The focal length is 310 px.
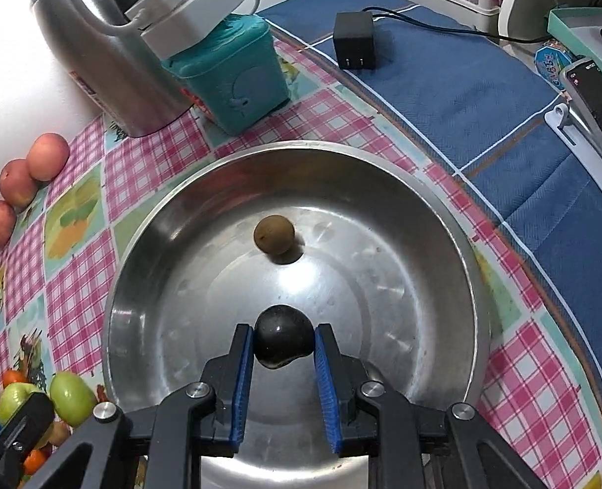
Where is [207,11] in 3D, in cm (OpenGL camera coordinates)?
(-6.2, 16.7, -16.1)

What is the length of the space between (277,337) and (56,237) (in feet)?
1.049

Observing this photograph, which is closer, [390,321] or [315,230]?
[390,321]

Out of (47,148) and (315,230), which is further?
(47,148)

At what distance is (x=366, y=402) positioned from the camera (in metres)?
0.071

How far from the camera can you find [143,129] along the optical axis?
285mm

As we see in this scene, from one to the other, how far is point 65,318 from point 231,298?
0.188 meters

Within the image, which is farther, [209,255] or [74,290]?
[74,290]

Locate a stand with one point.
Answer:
(585,159)

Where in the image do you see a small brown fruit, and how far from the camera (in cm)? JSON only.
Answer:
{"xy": [274, 235], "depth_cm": 17.9}

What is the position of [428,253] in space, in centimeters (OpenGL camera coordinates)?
(7.0, -0.5, -15.7)

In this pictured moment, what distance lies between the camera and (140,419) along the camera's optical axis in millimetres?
60

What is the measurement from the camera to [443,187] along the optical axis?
7.39 inches

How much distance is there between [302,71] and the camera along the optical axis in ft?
0.887

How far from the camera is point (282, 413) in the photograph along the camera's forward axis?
156 millimetres

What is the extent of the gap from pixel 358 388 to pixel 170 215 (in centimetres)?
17.4

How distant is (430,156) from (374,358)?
143mm

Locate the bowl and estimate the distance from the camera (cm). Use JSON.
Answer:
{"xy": [444, 242], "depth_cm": 14.5}

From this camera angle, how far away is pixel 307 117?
24.1 centimetres

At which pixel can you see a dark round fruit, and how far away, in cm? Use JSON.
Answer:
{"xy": [283, 342], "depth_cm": 11.0}

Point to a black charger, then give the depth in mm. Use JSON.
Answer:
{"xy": [355, 41], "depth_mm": 223}

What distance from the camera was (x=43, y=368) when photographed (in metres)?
0.209
